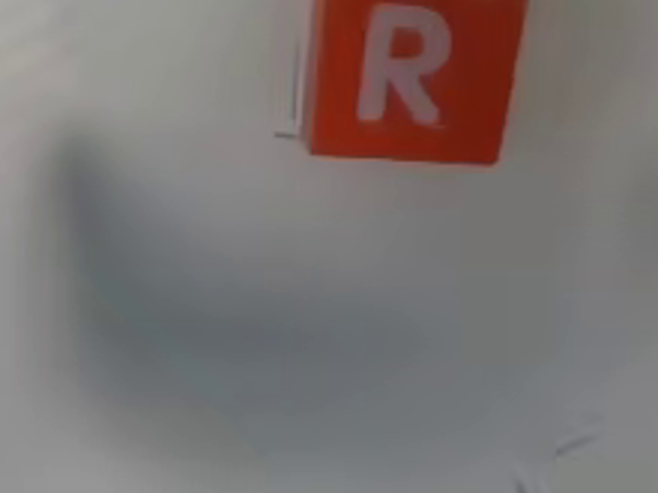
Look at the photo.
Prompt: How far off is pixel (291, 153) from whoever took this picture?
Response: 16.1 centimetres.

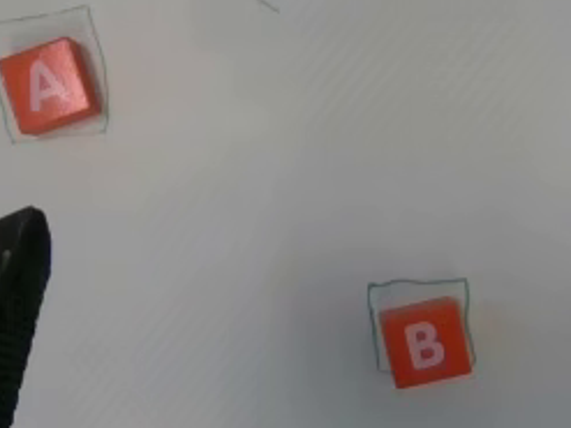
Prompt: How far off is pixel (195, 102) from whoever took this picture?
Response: 30.0 centimetres.

